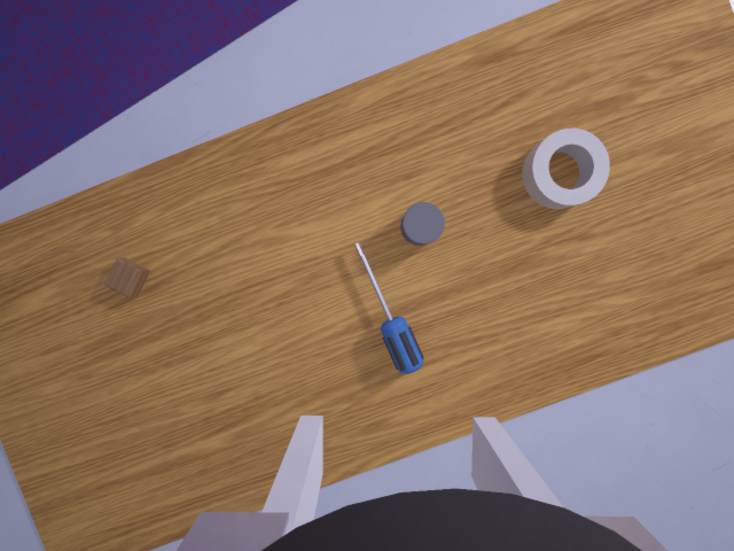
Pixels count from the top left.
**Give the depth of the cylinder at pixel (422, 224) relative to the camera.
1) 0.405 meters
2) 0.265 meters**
2

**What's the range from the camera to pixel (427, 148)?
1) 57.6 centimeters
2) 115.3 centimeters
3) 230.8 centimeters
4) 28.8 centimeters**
4

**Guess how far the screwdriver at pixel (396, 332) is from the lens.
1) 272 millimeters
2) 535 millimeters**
1

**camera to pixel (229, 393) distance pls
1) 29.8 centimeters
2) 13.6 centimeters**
1

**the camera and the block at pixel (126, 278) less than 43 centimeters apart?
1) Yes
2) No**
1

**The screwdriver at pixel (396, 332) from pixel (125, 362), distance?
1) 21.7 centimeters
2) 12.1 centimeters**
1

